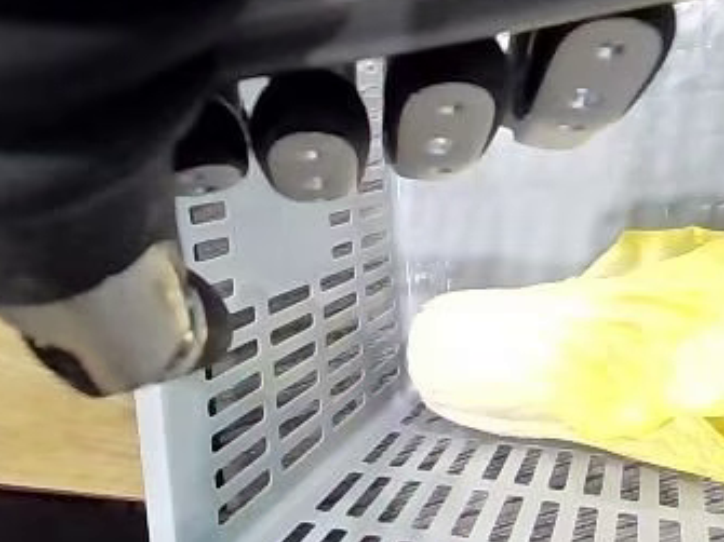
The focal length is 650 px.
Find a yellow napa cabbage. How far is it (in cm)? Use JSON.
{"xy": [636, 337], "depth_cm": 28.1}
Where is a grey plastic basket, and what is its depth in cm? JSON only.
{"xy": [286, 346], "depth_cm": 29.4}
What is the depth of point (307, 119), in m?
0.101
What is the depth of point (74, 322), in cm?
8.3
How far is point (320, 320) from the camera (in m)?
0.317
